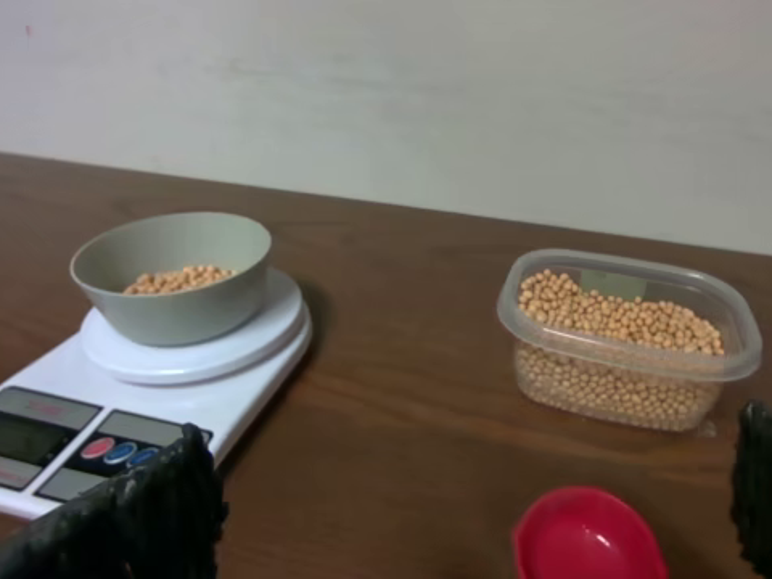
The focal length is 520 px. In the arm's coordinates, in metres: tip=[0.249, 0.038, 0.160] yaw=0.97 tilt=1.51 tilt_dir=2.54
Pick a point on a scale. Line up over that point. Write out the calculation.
Scale: pixel (49, 433)
Going straight down, the gripper lands: below the picture
Error right in the picture ≈ -0.222 m
Error up in the picture ≈ 0.145 m
Picture right, in the arm's axes = (cos(yaw), sin(yaw)) = (cos(0.97), sin(0.97)) = (0.565, 0.825)
Picture up, in the arm's axes = (-sin(yaw), cos(yaw)) = (-0.825, 0.565)
Move = error right * picture right + error up * picture up = -0.222 * (0.565, 0.825) + 0.145 * (-0.825, 0.565) = (-0.245, -0.101) m
Target = tip + move = (0.249, 0.038) + (-0.245, -0.101) = (0.004, -0.063) m
Distance to move = sqrt((-0.245)^2 + (-0.101)^2) = 0.265 m
Lined up to begin with (within 0.02 m)? 0.265 >= 0.02, so no
